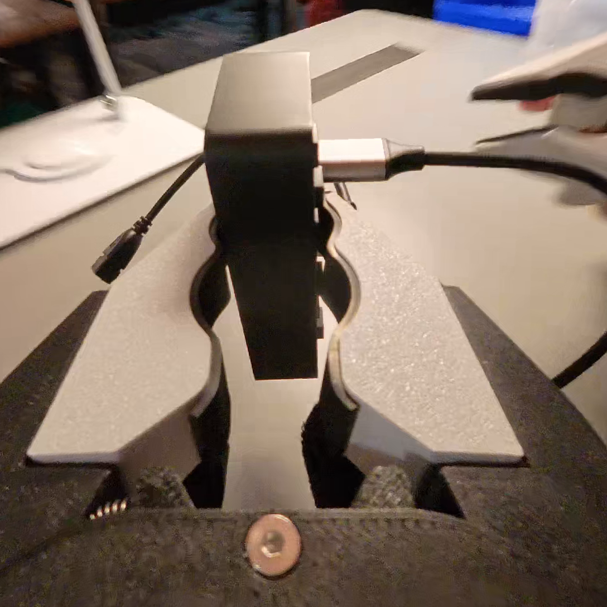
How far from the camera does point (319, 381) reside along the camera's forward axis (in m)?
0.233

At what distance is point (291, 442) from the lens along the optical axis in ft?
0.699

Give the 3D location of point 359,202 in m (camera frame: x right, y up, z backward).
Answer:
(0.041, 0.079, -0.335)

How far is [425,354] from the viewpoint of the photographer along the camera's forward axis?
82 millimetres

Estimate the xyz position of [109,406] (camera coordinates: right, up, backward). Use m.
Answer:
(-0.030, -0.016, -0.071)

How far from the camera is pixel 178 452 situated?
0.239 ft

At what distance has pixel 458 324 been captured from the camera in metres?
0.088

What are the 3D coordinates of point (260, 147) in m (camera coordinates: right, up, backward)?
(-0.010, 0.035, -0.094)

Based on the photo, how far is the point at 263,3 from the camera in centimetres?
215.0

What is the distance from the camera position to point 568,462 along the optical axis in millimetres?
69

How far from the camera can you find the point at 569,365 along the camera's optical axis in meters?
0.240

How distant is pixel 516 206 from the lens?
13.06 inches
